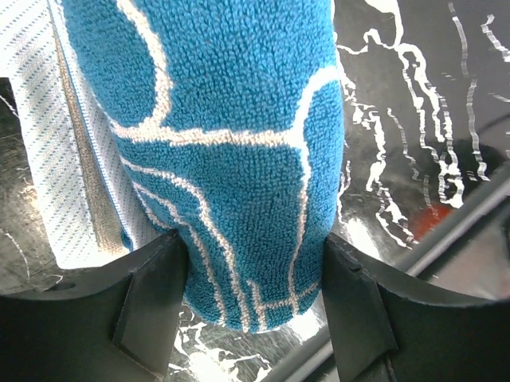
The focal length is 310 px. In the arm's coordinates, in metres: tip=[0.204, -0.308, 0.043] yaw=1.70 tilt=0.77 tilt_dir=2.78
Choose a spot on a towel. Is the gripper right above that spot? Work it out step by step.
Towel: at (217, 91)
Going straight down, the gripper lands at: (252, 234)
Offset right in the image ≈ -0.032 m
Offset up in the image ≈ 0.060 m
Image right, in the arm's axes = (cos(yaw), sin(yaw)) = (cos(1.70), sin(1.70)) = (-0.129, 0.992)
Image up, in the arm's axes = (-sin(yaw), cos(yaw)) = (-0.992, -0.129)
Move = offset right × image right + offset up × image up = -0.032 × (-0.129, 0.992) + 0.060 × (-0.992, -0.129) = (-0.055, -0.039) m
New position = tip + move = (0.204, -0.308) + (-0.055, -0.039) = (0.149, -0.347) m
Distance to move = √((-0.055)² + (-0.039)²) = 0.067 m
Lined up (within 0.02 m)? 0.067 ≥ 0.02, so no
